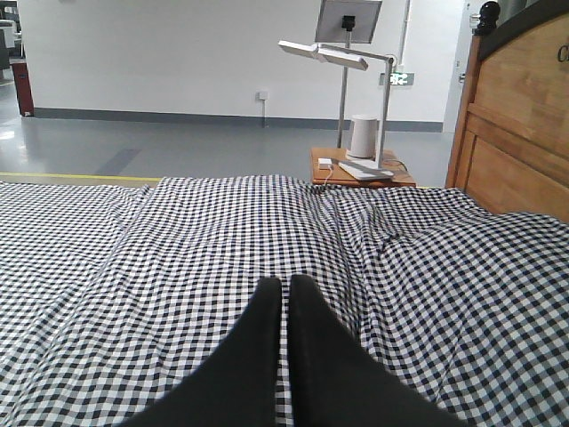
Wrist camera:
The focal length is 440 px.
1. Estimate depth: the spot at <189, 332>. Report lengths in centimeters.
Approximately 70.1 cm
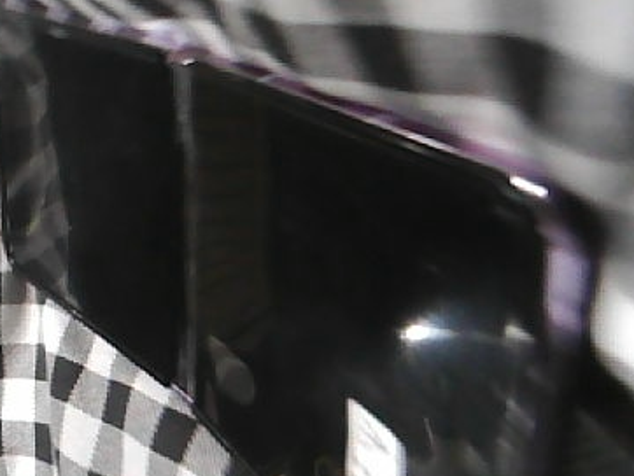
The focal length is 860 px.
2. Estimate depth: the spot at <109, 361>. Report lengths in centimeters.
Approximately 20.0 cm
